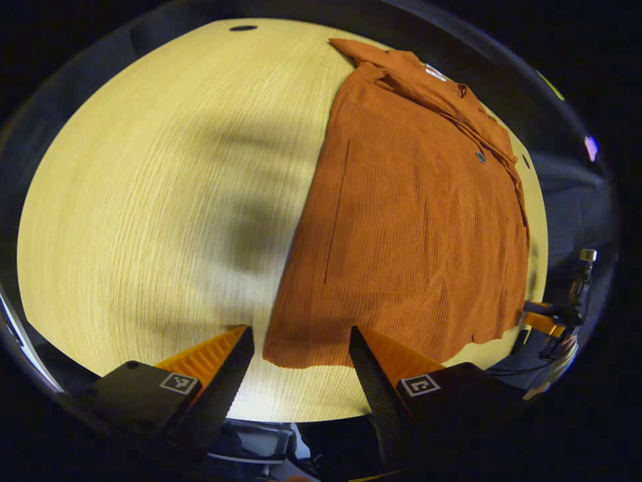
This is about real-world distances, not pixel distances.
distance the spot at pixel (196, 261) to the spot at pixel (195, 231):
0.02 m
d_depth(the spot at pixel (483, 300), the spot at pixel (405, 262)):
0.03 m
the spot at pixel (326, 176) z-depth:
0.16 m
